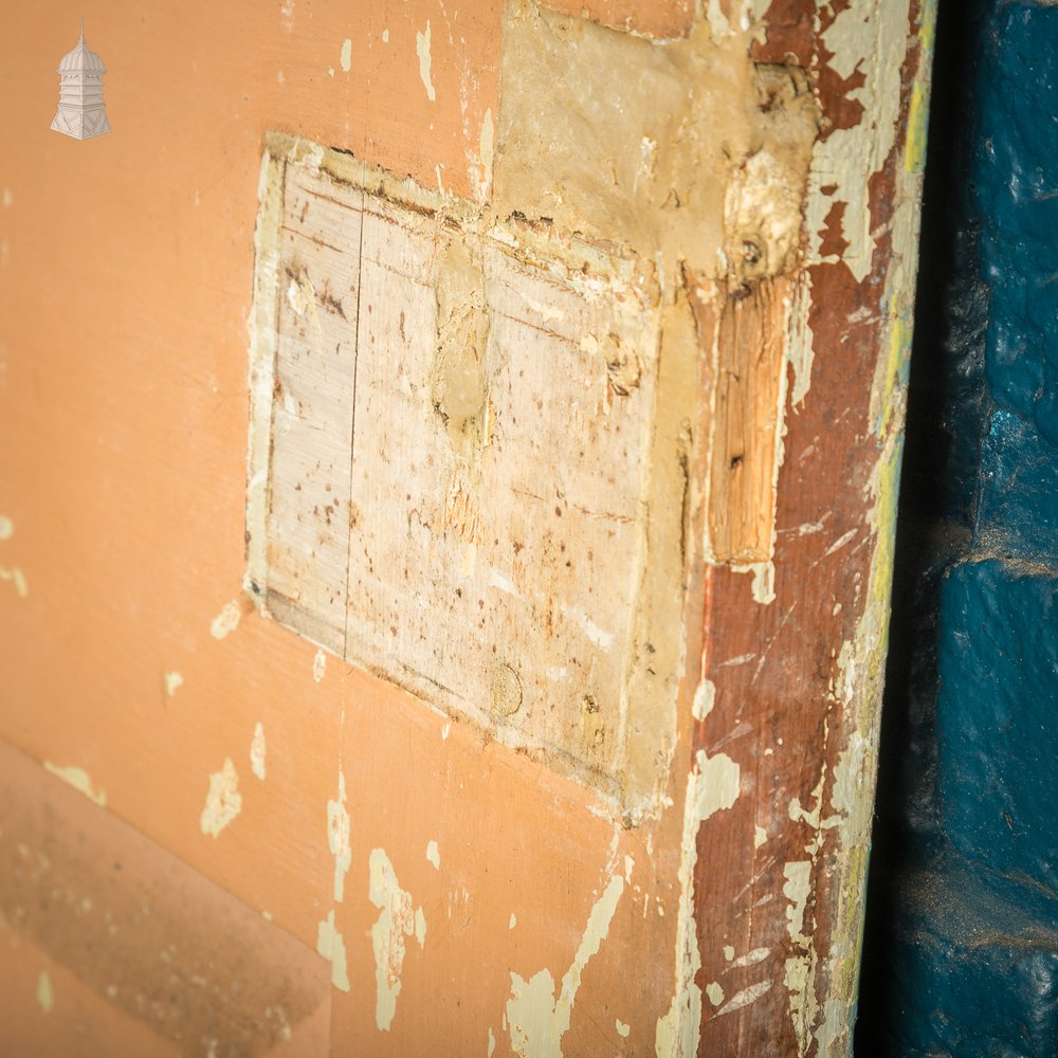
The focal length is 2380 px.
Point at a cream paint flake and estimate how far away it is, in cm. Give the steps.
Pixel: (389, 935)
Endpoints: (383, 849), (387, 1031)
Size in pixels = sqrt((387 - 383)^2 + (1031 - 849)^2) = 182 px
True size: about 5.5 cm
Depth = focal length * true size / size in pixels = 2380 * 5.5 / 182 = 71.9 cm
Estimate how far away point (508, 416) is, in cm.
63.8
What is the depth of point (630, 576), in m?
0.610
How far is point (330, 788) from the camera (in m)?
0.736
